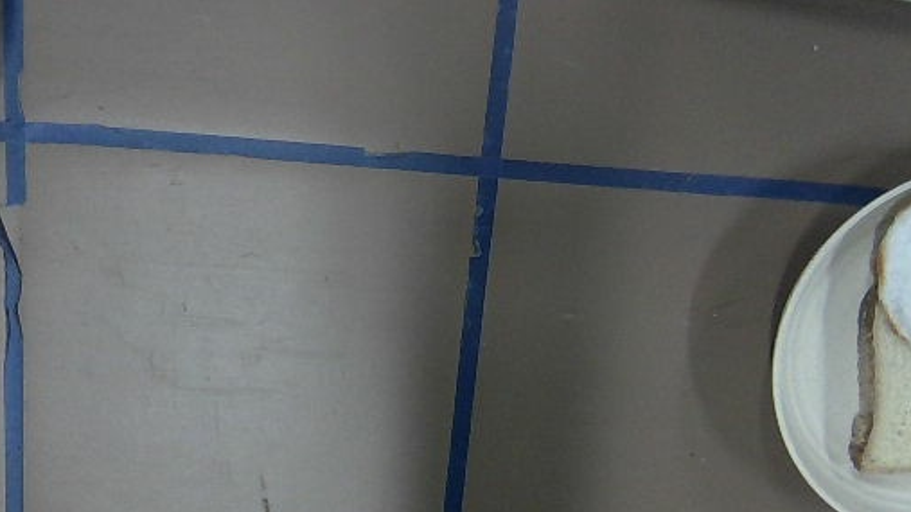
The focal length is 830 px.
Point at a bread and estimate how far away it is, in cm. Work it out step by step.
Pixel: (897, 433)
Opposite edges: (896, 212), (896, 471)
Apparent size = 471 - 212 = 259 px
Physical size ≈ 13.8 cm
Distance = focal length * physical size / apparent size = 830 * 13.8 / 259 = 44.2 cm
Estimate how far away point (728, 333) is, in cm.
44.0
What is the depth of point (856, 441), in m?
0.439
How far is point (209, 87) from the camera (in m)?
0.415
